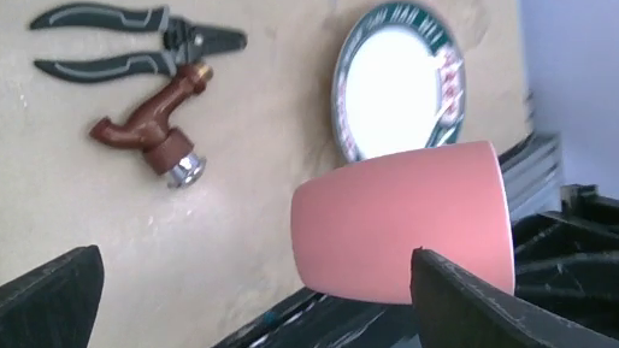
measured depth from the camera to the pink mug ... 243 mm
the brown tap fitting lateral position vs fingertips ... left 95 mm
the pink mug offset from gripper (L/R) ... right 73 mm
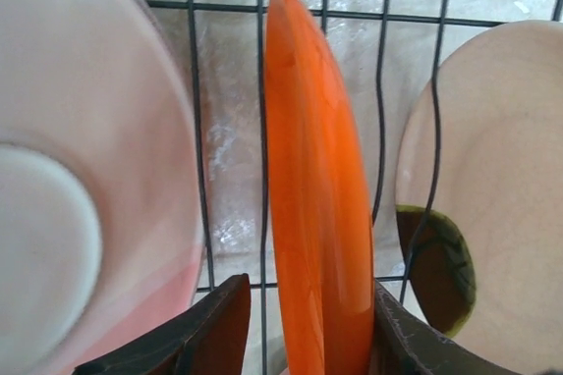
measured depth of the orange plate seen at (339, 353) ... 99 mm
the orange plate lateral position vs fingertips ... right 11 mm
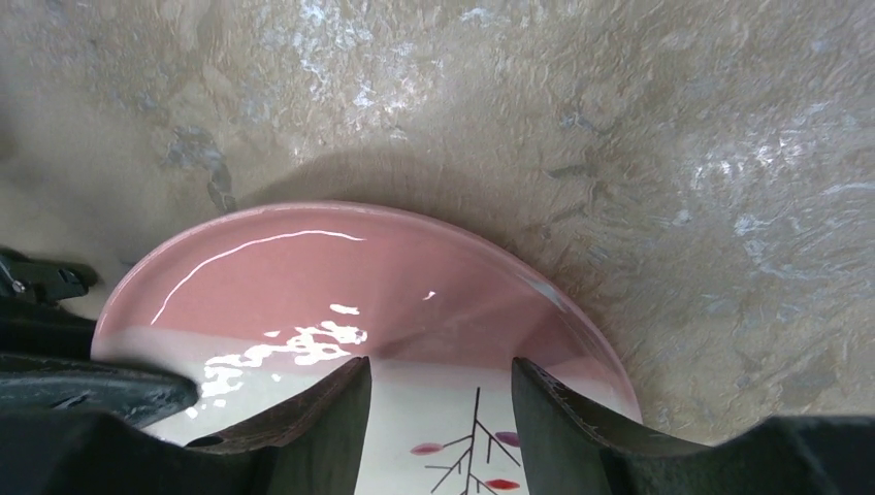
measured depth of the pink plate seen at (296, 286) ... 154 mm
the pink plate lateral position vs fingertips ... left 49 mm
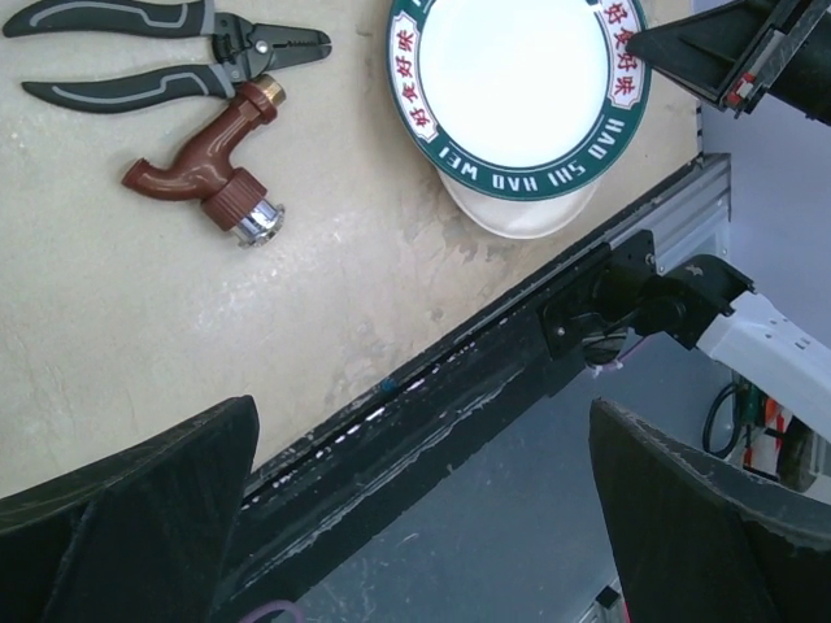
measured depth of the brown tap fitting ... 329 mm
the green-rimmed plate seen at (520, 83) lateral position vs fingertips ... right 62 mm
